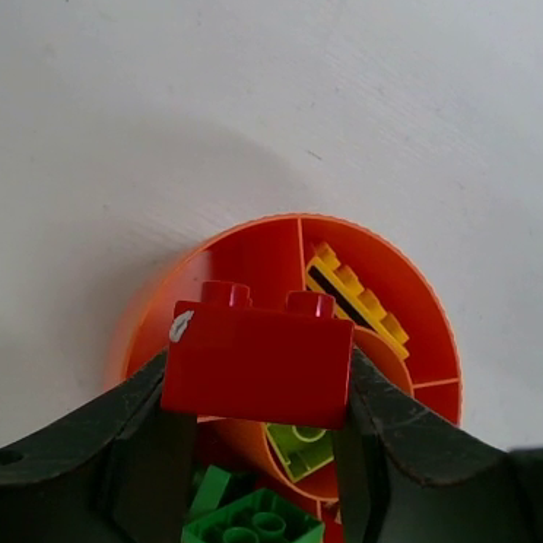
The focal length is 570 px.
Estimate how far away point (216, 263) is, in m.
0.23
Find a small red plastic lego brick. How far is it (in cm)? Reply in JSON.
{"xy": [257, 364], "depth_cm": 10.6}
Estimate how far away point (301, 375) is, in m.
0.10
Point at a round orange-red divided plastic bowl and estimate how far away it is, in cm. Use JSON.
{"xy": [432, 352], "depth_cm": 25.9}
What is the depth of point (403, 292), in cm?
25.6
